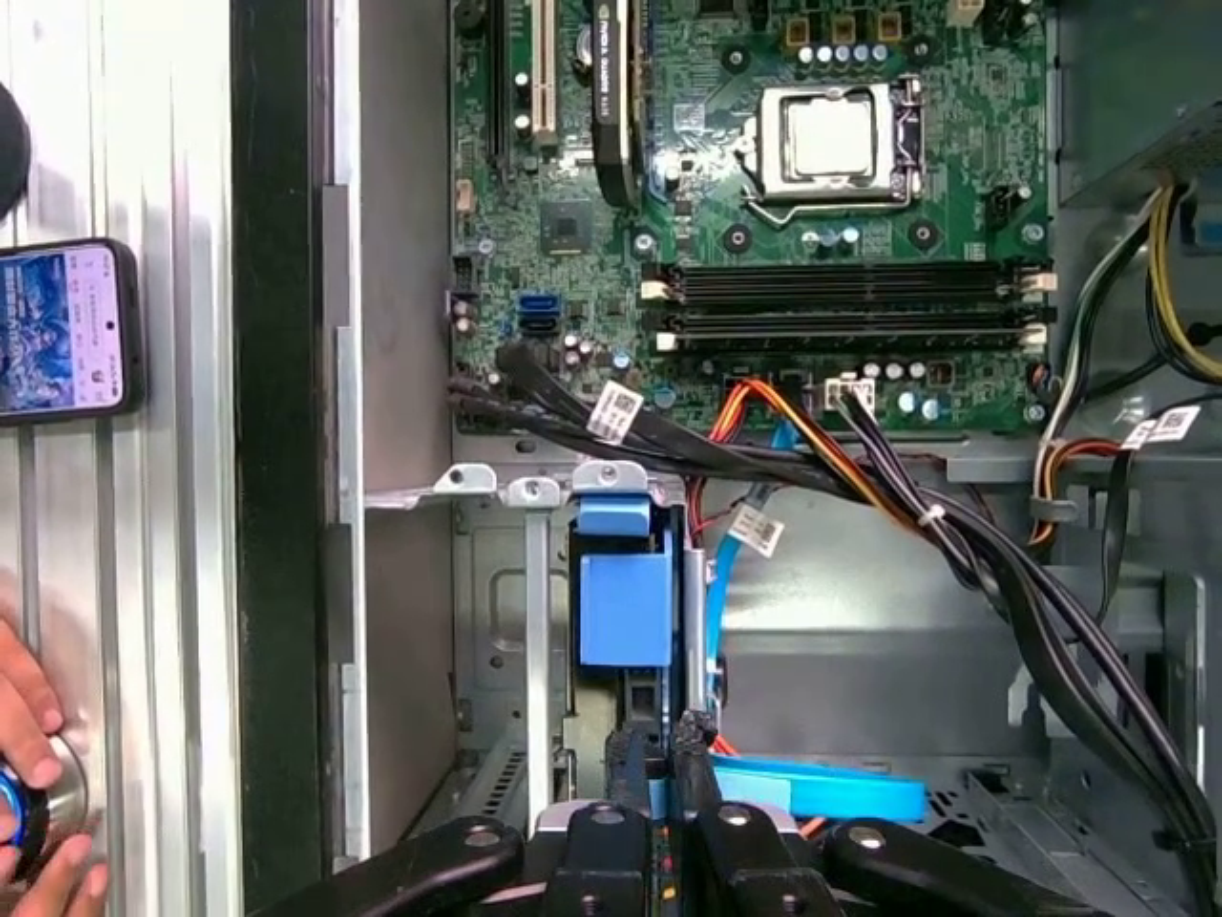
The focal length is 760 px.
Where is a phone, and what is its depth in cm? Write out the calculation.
Pixel: (67, 331)
Opposite edges: (66, 240), (73, 418)
Apparent size = sqrt((73 - 66)^2 + (418 - 240)^2) = 178 px
Actual size: about 8.0 cm
Distance from the camera = focal length * actual size / apparent size = 760 * 8.0 / 178 = 34.2 cm
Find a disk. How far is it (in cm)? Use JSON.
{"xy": [629, 608], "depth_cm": 17.6}
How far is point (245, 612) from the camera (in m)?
0.17
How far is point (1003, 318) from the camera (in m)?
0.29
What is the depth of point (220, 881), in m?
0.35
